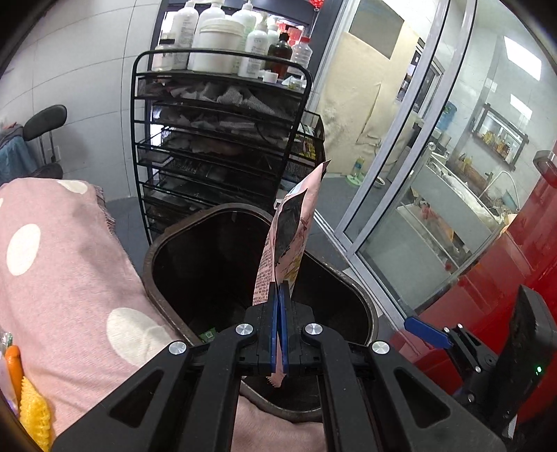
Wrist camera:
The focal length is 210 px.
[INFO] the surface at (171,260) camera depth: 10.8 inches
[INFO] 3D dist the surface at (189,61) to the surface at (171,260): 22.1 inches
[INFO] the surface at (370,209) distance from lens: 43.0 inches
[INFO] larger camera distance the surface at (431,338) or the surface at (448,209): The surface at (448,209)
[INFO] the surface at (355,231) observed depth: 47.5 inches
